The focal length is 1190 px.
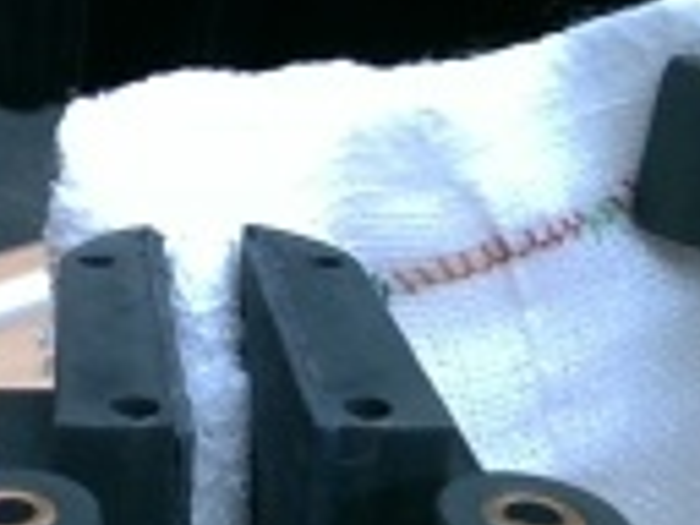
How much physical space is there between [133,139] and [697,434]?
94mm

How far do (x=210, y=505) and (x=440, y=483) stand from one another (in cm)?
2.3

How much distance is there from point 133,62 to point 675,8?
4.808ft

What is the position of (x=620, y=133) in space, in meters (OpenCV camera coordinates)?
(0.033, -0.016, 0.163)

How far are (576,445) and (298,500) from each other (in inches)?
3.13

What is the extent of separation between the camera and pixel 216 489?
9.4 cm

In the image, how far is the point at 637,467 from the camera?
16.2cm

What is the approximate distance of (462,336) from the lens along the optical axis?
14.1 cm

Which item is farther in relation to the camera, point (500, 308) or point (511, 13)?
point (511, 13)

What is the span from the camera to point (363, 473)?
77mm

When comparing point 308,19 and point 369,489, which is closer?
point 369,489

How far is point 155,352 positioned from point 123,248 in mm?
14

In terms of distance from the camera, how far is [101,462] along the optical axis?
0.076 metres

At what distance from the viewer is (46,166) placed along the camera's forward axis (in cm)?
231.6

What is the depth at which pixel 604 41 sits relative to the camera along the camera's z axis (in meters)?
0.161

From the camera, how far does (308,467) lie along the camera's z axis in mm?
78

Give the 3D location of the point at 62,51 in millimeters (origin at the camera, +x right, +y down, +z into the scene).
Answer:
(-645, -477, 2618)

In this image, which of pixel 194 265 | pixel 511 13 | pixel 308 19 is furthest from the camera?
pixel 308 19

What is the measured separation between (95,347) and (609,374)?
89mm

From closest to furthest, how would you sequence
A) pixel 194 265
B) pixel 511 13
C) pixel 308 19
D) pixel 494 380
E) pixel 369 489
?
pixel 369 489 → pixel 194 265 → pixel 494 380 → pixel 511 13 → pixel 308 19

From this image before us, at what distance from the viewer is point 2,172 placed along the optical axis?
7.402 ft

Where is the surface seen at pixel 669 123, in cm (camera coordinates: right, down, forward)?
(3.8, -1.7, 15.9)

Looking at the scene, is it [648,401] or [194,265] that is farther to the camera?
[648,401]
